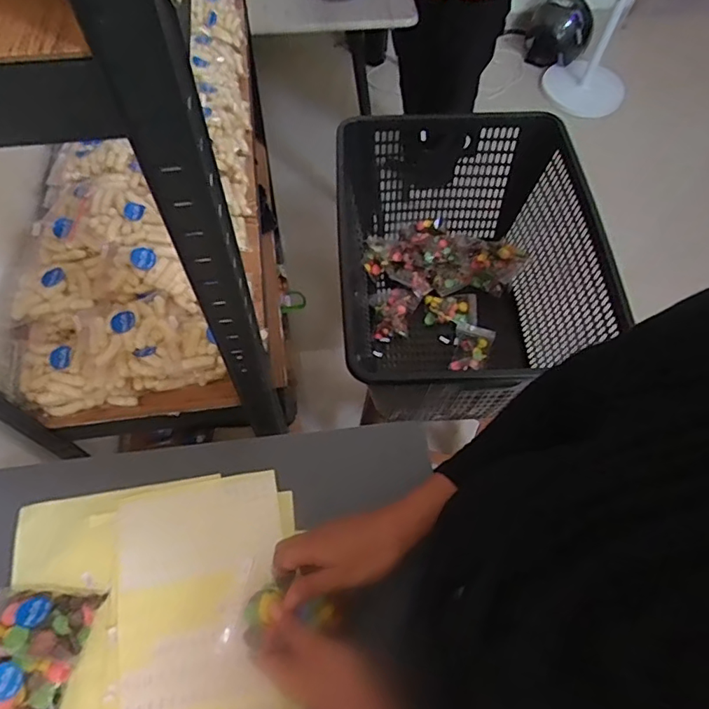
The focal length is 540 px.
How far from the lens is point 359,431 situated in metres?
0.575

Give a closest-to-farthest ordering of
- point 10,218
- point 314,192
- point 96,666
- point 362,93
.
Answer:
1. point 96,666
2. point 10,218
3. point 362,93
4. point 314,192

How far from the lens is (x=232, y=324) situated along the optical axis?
1.583ft

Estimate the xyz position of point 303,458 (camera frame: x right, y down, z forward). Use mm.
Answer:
(-55, 111, 571)

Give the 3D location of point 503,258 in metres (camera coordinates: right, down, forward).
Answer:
(0.289, -0.186, 1.040)

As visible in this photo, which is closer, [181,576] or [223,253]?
[223,253]

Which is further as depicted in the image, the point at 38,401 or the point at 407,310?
the point at 407,310

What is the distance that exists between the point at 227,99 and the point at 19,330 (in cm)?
44.2

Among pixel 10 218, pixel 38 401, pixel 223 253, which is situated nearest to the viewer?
pixel 223 253

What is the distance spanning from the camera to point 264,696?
1.572 ft

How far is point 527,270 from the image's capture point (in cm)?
104.5

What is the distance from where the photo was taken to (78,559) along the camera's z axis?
52.0 cm

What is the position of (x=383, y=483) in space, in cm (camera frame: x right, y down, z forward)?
(3.0, 13.4, 55.7)

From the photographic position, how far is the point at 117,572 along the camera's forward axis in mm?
505

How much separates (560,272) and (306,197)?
1.059 meters

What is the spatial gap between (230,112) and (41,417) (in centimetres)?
49.8

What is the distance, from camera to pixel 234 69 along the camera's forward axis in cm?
86.4

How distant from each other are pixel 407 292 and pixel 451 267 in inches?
4.10

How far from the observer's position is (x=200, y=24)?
87.3 cm

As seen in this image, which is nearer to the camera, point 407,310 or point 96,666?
point 96,666

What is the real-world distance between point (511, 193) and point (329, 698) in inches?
37.10

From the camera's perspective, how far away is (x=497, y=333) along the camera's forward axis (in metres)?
1.056

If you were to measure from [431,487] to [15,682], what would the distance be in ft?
1.281
